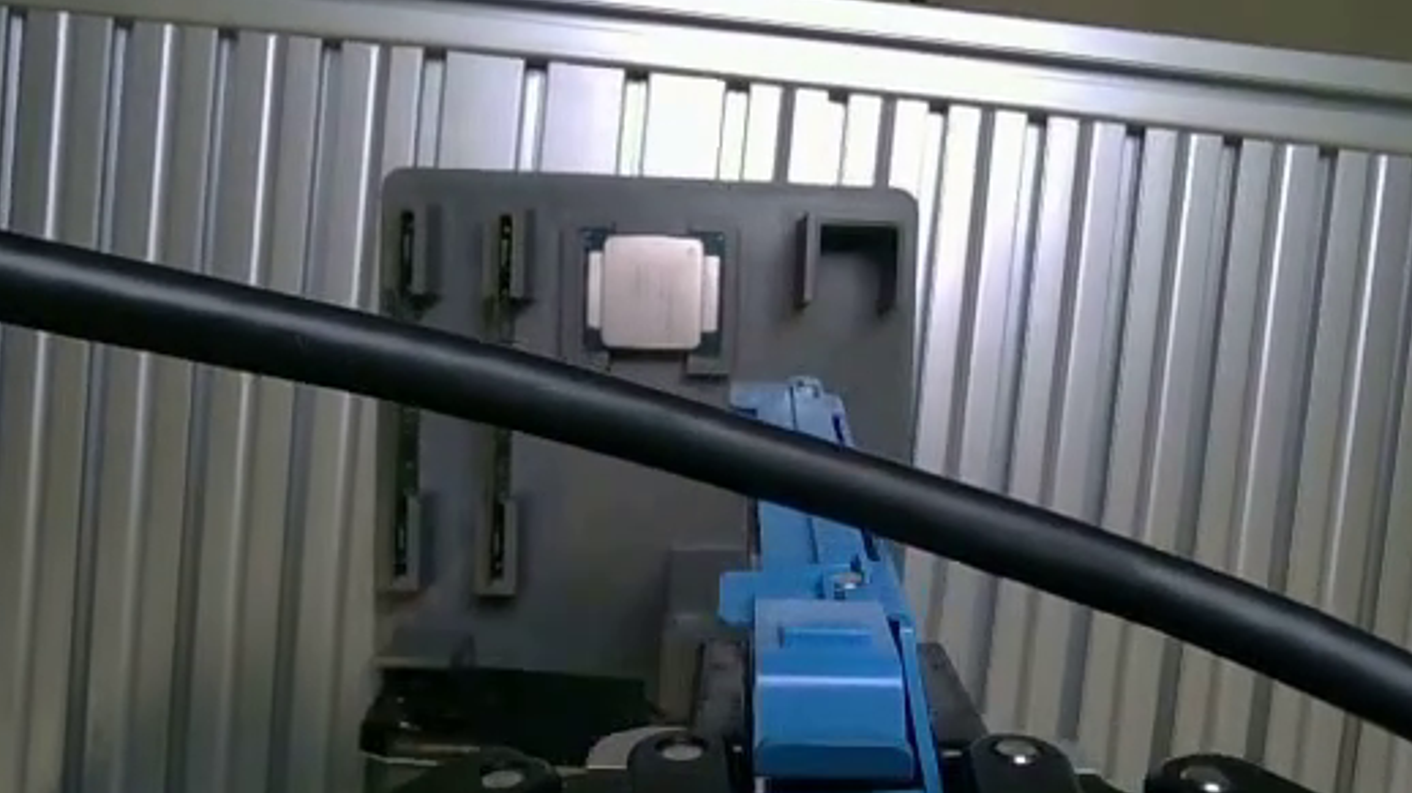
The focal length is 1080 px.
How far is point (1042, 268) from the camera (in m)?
0.428
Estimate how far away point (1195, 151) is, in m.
0.429
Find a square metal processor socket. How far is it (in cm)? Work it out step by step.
Pixel: (647, 284)
Edges: (587, 292), (715, 292)
Size in the image = 715 - 587 = 128 px
Physical size ≈ 4.8 cm
Depth = focal length * physical size / size in the image = 1080 * 4.8 / 128 = 40.5 cm
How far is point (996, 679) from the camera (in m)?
0.436
